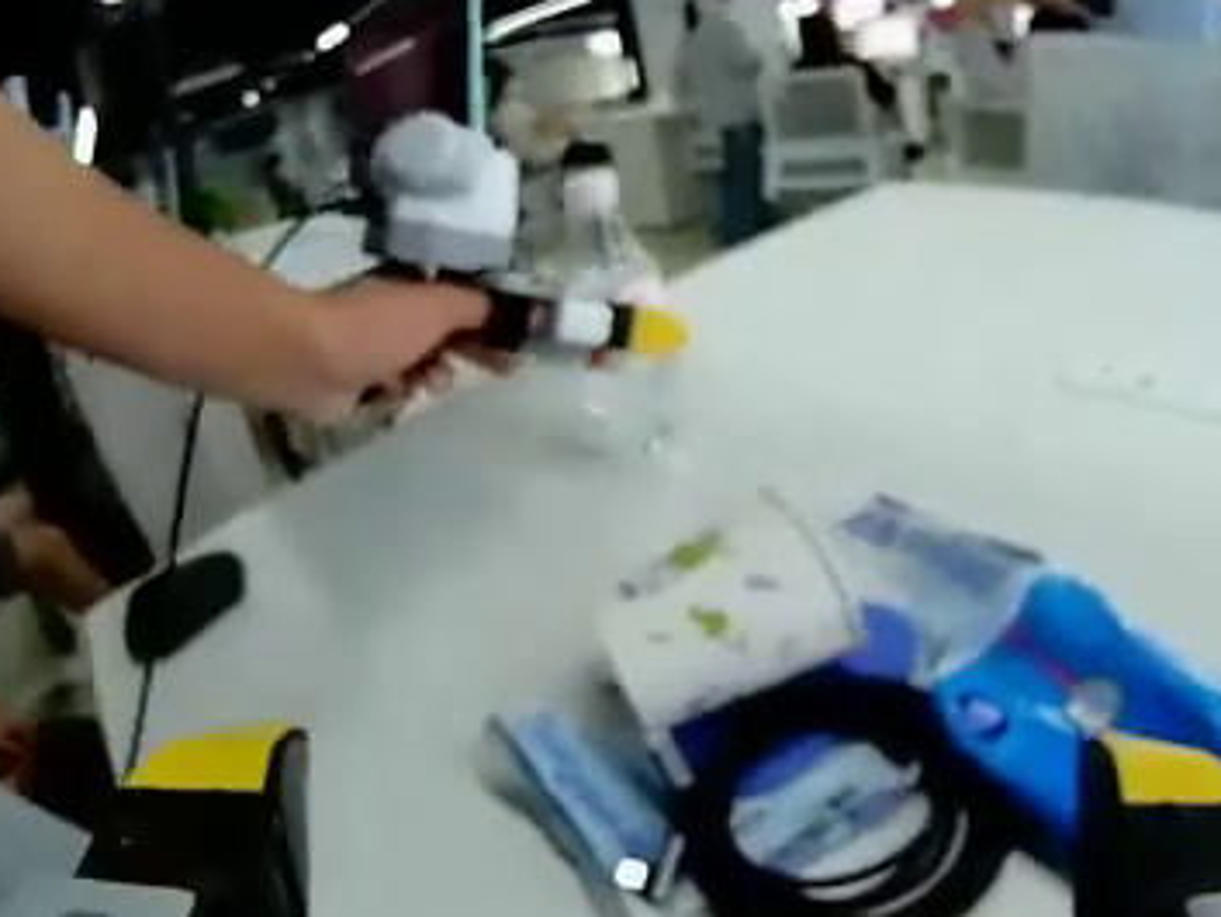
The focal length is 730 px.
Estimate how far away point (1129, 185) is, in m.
1.024
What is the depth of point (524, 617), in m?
0.349
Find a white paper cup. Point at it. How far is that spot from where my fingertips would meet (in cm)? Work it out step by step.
Where the fingertips would meet: at (742, 720), depth ≈ 12.8 cm
White paper cup: at (741, 607), depth ≈ 23.7 cm
Forward = object depth − fingertip depth = 23.7 − 12.8 = 10.9 cm
Right of the fingertips ≈ 0.9 cm
Down from the fingertips ≈ 0.6 cm
Total distance = √(forward² + right² + down²) = √(10.9² + 0.9² + 0.6²) = 11.0 cm
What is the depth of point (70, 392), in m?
1.295
